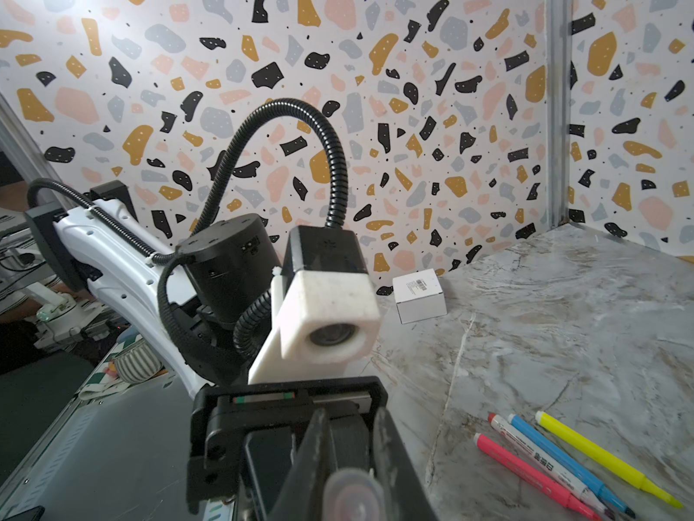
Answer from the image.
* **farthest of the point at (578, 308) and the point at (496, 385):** The point at (578, 308)
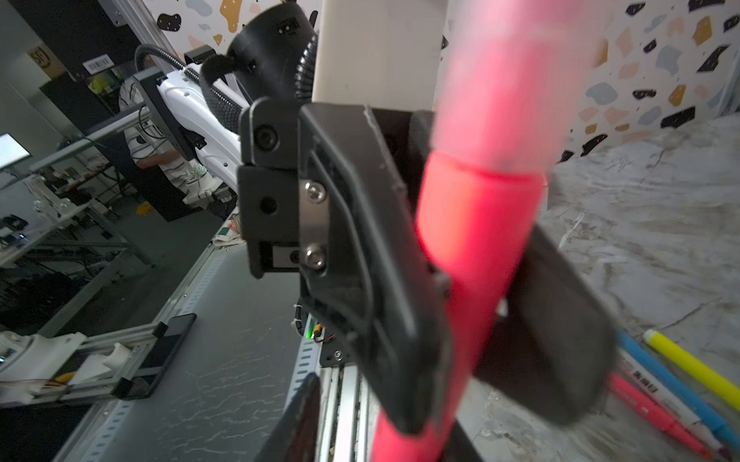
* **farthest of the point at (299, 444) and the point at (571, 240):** The point at (571, 240)
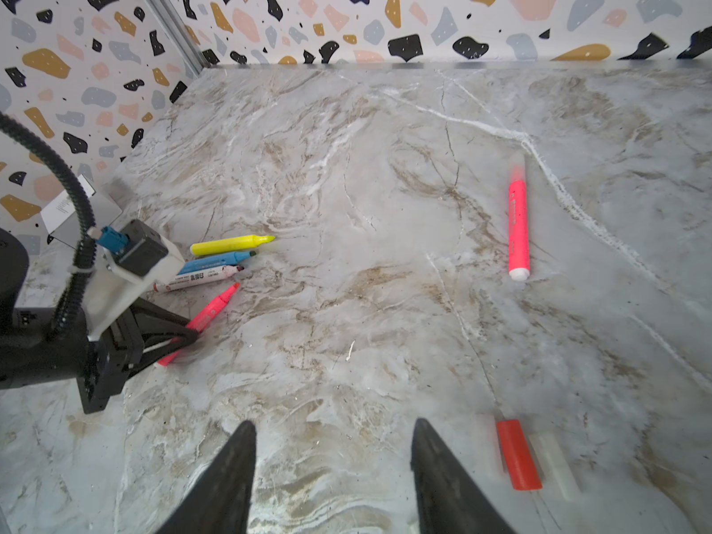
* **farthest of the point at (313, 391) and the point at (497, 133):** The point at (497, 133)
